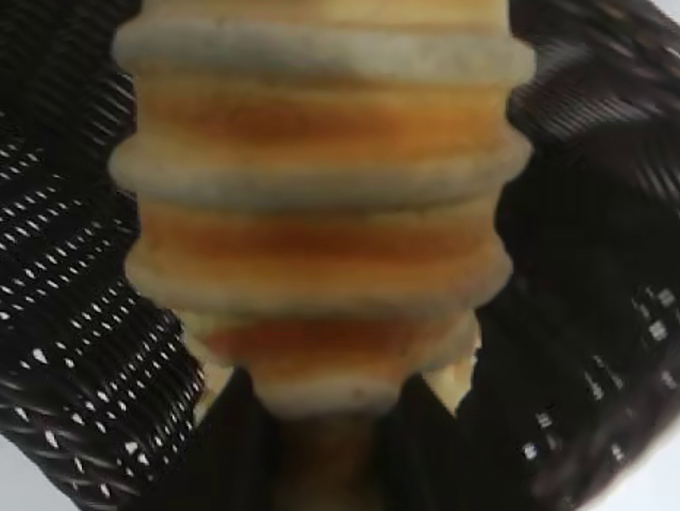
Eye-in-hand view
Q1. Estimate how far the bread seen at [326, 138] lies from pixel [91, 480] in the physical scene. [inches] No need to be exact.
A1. Roughly 6 in.

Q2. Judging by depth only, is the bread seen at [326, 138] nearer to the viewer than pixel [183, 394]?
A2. Yes

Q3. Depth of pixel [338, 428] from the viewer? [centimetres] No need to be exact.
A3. 10 cm, roughly.

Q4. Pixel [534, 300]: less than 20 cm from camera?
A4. No

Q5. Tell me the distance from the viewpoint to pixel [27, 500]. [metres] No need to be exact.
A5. It's about 0.30 m away.

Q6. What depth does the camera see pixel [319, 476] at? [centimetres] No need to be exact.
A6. The camera is 10 cm from pixel [319, 476].

